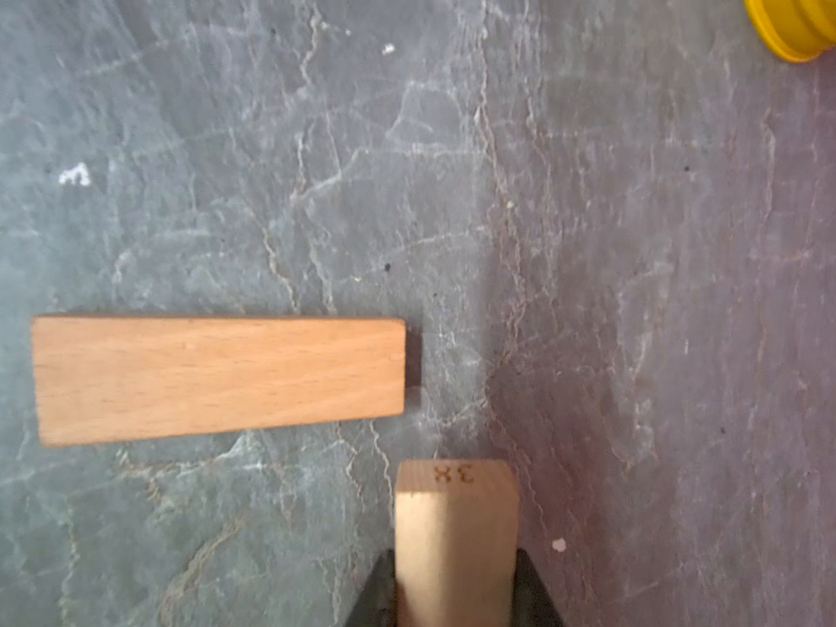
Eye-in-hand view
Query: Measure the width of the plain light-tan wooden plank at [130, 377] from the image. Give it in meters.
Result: About 0.025 m across.
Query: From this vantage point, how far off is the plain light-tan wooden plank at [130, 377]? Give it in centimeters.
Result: Its depth is about 8.5 cm.
